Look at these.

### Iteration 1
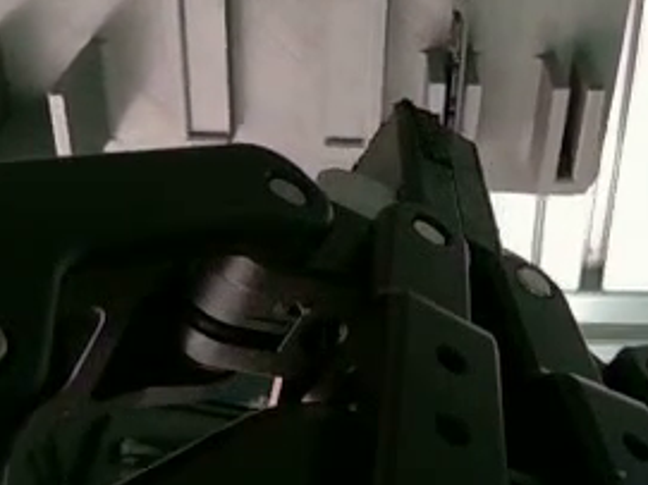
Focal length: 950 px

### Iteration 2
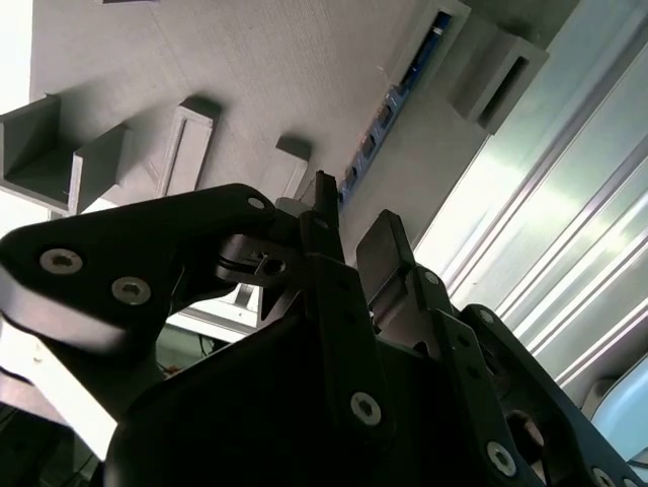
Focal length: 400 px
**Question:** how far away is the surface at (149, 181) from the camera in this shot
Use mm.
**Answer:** 212 mm

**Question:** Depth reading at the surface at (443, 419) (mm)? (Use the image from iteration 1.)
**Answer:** 85 mm

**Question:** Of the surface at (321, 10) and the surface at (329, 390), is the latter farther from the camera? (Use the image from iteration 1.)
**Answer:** No

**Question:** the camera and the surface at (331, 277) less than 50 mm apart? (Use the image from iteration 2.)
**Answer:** No

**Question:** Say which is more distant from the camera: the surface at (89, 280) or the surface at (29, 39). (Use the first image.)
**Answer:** The surface at (29, 39)

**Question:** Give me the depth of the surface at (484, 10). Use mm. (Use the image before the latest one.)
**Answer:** 282 mm

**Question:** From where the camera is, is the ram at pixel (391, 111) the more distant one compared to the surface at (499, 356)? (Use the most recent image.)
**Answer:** Yes

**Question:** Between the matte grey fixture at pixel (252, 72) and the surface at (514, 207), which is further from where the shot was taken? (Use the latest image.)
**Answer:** The surface at (514, 207)

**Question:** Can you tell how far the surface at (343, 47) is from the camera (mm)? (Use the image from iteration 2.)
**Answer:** 172 mm

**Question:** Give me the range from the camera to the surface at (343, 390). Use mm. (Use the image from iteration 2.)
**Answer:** 65 mm

